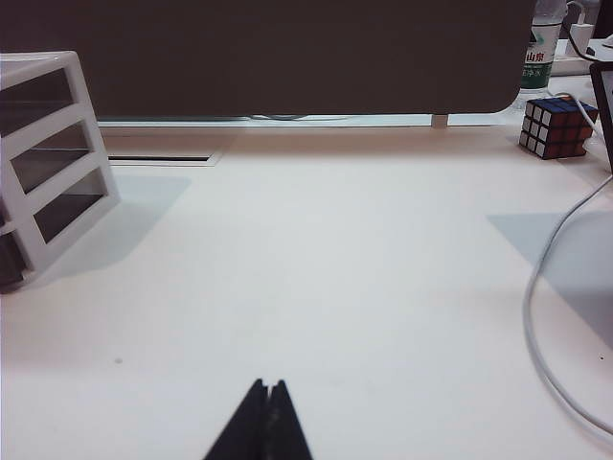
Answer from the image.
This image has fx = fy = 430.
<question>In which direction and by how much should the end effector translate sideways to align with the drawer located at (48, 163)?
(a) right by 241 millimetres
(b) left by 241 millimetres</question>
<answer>b</answer>
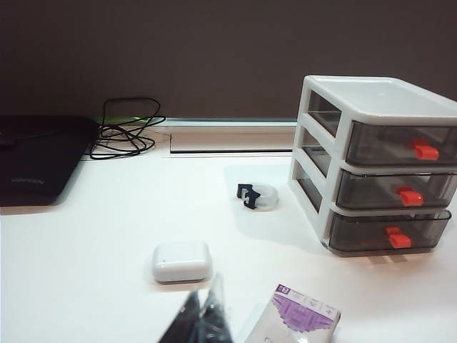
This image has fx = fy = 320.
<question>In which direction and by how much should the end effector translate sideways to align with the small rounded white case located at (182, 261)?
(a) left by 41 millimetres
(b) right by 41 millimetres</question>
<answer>a</answer>
